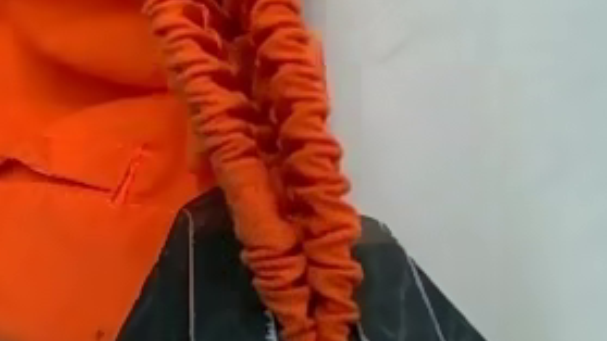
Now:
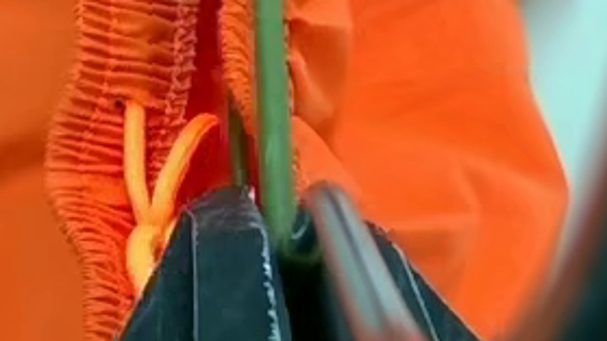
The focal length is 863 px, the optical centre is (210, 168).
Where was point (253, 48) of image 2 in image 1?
moved
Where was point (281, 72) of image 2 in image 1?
moved
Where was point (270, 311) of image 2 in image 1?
on the gripper
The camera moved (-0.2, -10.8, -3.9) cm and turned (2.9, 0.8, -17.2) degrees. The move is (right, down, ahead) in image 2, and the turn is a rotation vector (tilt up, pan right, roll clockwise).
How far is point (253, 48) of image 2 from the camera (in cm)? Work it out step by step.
In image 1: it moved, so can't triangulate
Depth ≈ 10.4 cm
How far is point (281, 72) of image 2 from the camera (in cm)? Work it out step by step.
In image 1: it moved, so can't triangulate
Depth ≈ 9.9 cm
